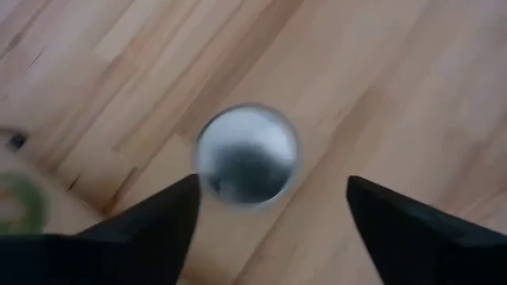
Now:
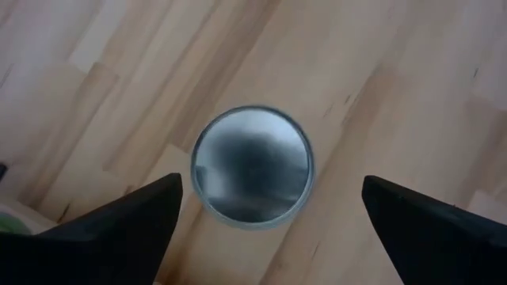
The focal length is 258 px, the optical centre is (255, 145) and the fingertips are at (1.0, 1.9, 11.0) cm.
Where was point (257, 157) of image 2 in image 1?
[251, 152]
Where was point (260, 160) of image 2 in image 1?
[253, 154]
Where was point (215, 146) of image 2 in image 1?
[216, 138]
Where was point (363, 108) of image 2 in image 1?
[352, 122]
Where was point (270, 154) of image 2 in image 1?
[263, 150]
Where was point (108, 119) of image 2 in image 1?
[124, 105]
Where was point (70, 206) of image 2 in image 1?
[78, 179]
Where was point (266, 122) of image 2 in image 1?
[264, 122]
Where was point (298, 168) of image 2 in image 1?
[286, 164]
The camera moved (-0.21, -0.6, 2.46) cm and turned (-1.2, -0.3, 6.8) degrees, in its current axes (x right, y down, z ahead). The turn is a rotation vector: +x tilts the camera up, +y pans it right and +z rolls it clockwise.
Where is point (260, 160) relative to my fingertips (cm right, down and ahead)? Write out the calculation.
Same point in image 1: (253, 154)
Lens distortion: small, but the shift is too small to rely on once the turn is undone
Depth ≈ 13.8 cm
Right of the camera = (x - centre x) · depth / focal length = (260 - 255) · 13.8 / 258 = 0.3 cm
Down from the camera = (y - centre y) · depth / focal length = (160 - 145) · 13.8 / 258 = 0.8 cm
Offset = (right, down, depth) - fingertips = (0.3, 0.8, 13.8) - (1.0, 1.9, 11.0) = (-0.7, -1.1, 2.8) cm
Between the fingers? no
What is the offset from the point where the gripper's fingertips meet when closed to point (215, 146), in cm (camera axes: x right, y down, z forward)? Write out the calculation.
Same point in image 1: (216, 138)
Lens distortion: small
Without the rotation = (216, 138) rotated by (1.2, 0.3, -6.8) degrees = (216, 137)
Shift in y = 137 - 146 = -9 px, too small to triangulate
Depth ≈ 13.8 cm
Right of the camera = (x - centre x) · depth / focal length = (215 - 255) · 13.8 / 258 = -2.1 cm
Down from the camera = (y - centre y) · depth / focal length = (146 - 145) · 13.8 / 258 = 0.1 cm
Offset = (right, down, depth) - fingertips = (-2.1, 0.1, 13.8) - (1.0, 1.9, 11.0) = (-3.1, -1.8, 2.8) cm
Between the fingers? no
